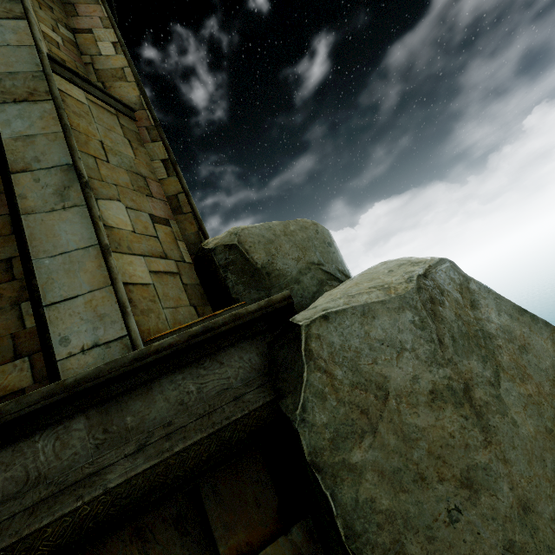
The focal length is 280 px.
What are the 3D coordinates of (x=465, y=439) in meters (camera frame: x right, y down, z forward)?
(1.58, 1.36, 2.33)

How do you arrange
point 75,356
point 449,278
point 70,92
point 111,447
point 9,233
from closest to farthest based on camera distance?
point 111,447 < point 75,356 < point 449,278 < point 9,233 < point 70,92

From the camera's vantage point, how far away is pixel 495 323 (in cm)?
297

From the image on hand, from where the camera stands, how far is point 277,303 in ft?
10.2

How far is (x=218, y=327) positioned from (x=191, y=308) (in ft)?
4.40

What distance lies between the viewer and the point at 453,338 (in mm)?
2701

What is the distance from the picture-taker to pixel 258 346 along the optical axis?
3.04m

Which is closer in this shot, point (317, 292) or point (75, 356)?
point (75, 356)

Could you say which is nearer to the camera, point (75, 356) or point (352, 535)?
point (352, 535)

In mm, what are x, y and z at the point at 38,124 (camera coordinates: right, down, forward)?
(-3003, -1924, 3488)

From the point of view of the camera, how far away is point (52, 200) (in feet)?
10.4

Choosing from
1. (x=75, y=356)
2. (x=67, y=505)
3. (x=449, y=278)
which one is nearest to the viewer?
(x=67, y=505)

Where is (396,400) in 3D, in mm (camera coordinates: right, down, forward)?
(1033, 1063, 2404)

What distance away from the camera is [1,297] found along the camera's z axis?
10.3 ft

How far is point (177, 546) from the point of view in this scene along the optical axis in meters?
2.25

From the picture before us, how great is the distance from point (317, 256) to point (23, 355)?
3.96m

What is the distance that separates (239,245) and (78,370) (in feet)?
7.47

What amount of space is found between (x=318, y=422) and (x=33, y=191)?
3.91 metres

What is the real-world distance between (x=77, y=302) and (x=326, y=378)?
259 centimetres

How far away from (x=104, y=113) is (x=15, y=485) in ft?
17.0

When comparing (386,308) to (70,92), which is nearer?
(386,308)

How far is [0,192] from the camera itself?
3586 mm

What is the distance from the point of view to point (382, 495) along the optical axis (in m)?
2.20
